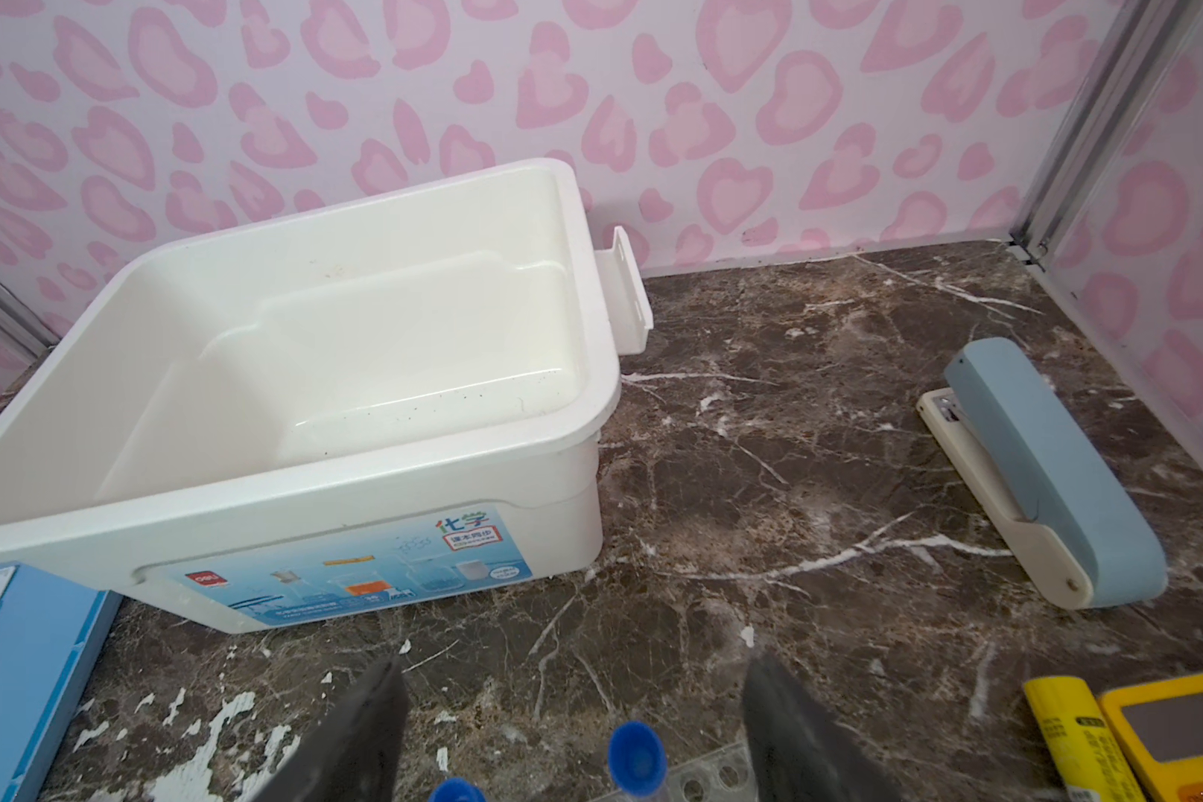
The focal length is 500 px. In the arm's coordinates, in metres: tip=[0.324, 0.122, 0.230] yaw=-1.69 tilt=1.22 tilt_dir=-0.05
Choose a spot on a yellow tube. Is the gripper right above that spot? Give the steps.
Yellow tube: pixel (1108, 800)
Going straight down, the gripper lands at: (605, 753)
Offset right in the image ≈ 0.199 m
Offset up in the image ≈ -0.001 m
Image right, in the arm's axes = (cos(yaw), sin(yaw)) = (cos(-1.69), sin(-1.69)) = (-0.119, -0.993)
Image up, in the arm's axes = (-sin(yaw), cos(yaw)) = (0.993, -0.119)
Move = offset right × image right + offset up × image up = 0.199 × (-0.119, -0.993) + (-0.001) × (0.993, -0.119) = (-0.025, -0.197) m
Target = tip + move = (0.324, 0.122) + (-0.025, -0.197) = (0.299, -0.075) m
Length of the move = √((-0.025)² + (-0.197)²) = 0.199 m
Lined up (within 0.02 m)? 0.199 ≥ 0.02, so no
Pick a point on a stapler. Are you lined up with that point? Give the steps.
Stapler: pixel (1068, 520)
Going straight down, the gripper lands at: (605, 753)
Offset right in the image ≈ 0.239 m
Offset up in the image ≈ 0.106 m
Image right, in the arm's axes = (cos(yaw), sin(yaw)) = (cos(-1.69), sin(-1.69)) = (-0.119, -0.993)
Image up, in the arm's axes = (-sin(yaw), cos(yaw)) = (0.993, -0.119)
Move = offset right × image right + offset up × image up = 0.239 × (-0.119, -0.993) + 0.106 × (0.993, -0.119) = (0.077, -0.250) m
Target = tip + move = (0.324, 0.122) + (0.077, -0.250) = (0.401, -0.128) m
Length of the move = √(0.077² + (-0.250)²) = 0.262 m
Lined up (within 0.02 m)? 0.262 ≥ 0.02, so no
